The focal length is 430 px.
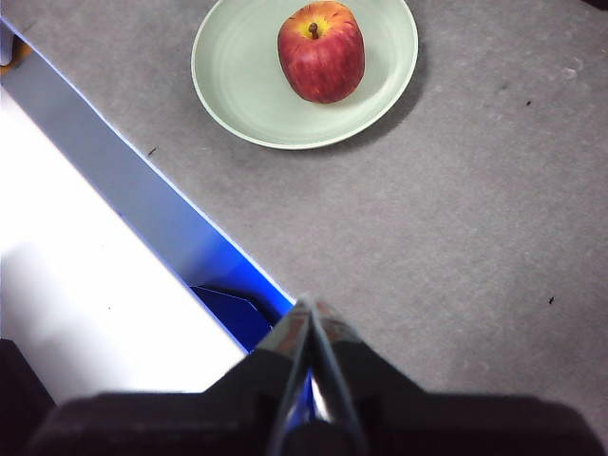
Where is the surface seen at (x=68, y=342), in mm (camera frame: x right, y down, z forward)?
(-197, 94, 350)

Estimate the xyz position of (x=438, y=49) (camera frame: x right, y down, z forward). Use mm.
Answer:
(114, -159, 388)

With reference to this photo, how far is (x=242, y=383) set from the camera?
8.1 cm

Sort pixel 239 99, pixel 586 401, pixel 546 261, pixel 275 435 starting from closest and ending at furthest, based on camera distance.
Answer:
pixel 275 435 < pixel 586 401 < pixel 546 261 < pixel 239 99

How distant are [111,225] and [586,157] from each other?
39.7cm

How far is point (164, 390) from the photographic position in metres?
0.327

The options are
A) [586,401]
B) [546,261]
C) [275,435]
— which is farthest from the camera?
[546,261]

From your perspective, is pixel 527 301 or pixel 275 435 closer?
pixel 275 435

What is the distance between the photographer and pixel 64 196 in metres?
0.386

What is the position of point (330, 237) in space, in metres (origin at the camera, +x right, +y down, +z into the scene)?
(0.015, 0.009, 0.345)

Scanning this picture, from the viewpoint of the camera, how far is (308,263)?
0.341 m

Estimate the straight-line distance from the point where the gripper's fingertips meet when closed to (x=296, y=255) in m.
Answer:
0.211

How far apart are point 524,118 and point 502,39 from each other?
81 millimetres

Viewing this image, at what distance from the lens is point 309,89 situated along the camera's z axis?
34.8cm

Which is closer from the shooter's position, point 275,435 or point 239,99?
point 275,435

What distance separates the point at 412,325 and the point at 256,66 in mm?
271

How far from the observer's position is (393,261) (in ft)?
1.094

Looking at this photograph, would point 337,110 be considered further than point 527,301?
Yes

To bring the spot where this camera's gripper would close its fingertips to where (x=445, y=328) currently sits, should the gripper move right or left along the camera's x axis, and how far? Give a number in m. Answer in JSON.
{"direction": "right", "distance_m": 0.098}

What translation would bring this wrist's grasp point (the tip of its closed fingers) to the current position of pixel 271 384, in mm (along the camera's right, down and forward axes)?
(-8, 4, -52)

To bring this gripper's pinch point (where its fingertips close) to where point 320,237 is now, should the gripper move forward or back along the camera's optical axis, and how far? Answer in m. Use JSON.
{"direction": "forward", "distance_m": 0.213}

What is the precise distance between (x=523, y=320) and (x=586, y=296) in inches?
1.89

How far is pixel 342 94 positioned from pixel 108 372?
0.292 m

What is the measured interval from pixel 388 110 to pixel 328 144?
66 mm

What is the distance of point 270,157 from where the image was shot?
1.225 feet

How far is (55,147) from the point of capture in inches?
15.93

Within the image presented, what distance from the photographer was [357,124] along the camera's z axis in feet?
1.183
